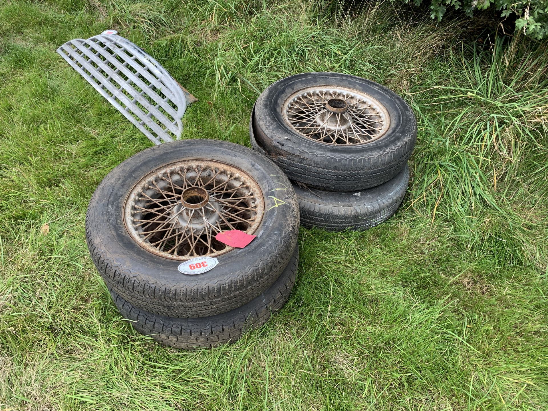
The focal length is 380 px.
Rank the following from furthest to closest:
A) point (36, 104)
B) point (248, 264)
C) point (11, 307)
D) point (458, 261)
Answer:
point (36, 104), point (458, 261), point (11, 307), point (248, 264)

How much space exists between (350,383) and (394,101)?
230 centimetres

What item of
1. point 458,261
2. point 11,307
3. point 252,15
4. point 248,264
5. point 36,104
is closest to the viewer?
point 248,264

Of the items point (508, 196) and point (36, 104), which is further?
point (36, 104)

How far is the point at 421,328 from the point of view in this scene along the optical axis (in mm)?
2529

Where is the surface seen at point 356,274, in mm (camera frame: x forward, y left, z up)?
(2885, -626, -522)

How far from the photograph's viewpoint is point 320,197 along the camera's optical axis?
3.00 metres

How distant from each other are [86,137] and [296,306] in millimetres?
2729

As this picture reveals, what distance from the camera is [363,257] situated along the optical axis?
9.84 feet

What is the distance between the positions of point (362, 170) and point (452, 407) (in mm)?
1610

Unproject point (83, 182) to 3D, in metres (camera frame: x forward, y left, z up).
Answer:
(3.33, 1.68, 0.20)

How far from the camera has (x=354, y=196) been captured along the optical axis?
3.02m

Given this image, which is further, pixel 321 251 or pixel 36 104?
pixel 36 104

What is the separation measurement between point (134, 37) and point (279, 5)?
1.89 meters

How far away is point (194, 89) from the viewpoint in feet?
14.5

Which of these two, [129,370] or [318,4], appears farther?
[318,4]

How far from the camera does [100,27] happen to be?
5.17 m

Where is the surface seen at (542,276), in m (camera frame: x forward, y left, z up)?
(2.93, -2.07, -0.55)

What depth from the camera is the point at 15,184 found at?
10.6ft

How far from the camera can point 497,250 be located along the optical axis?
311cm

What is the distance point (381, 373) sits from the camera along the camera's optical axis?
7.70 ft

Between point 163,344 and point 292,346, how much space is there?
81 cm

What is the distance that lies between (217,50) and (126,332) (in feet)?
11.2
